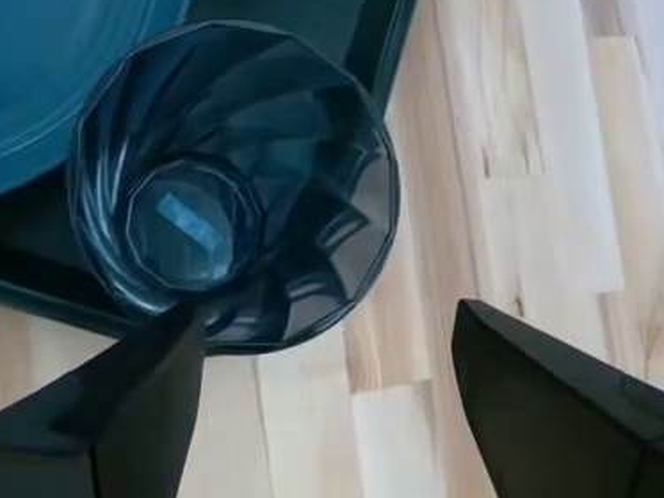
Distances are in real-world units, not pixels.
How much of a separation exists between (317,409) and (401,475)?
57 mm

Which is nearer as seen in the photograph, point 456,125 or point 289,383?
point 289,383

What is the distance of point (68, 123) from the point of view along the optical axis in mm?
221

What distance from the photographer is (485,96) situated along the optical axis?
12.82 inches

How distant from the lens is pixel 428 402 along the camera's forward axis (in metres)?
0.301

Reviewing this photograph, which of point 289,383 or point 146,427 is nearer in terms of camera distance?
point 146,427

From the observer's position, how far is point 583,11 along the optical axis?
13.99 inches

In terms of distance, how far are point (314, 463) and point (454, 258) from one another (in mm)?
127

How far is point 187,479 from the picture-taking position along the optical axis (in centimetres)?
25.4

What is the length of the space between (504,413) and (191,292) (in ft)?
0.597

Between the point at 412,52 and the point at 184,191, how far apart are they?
14.9 centimetres

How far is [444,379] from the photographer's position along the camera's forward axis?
30.5 cm

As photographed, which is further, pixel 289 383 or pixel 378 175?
pixel 289 383

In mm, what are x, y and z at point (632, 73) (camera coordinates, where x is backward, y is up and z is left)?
(-366, 109, -186)

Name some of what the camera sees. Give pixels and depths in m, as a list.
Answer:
- cup (230, 185): 0.259 m

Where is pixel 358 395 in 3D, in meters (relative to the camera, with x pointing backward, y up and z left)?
(-0.286, -0.072, -0.012)

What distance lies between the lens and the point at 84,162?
0.156 metres

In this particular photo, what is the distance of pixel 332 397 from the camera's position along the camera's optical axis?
28.1cm
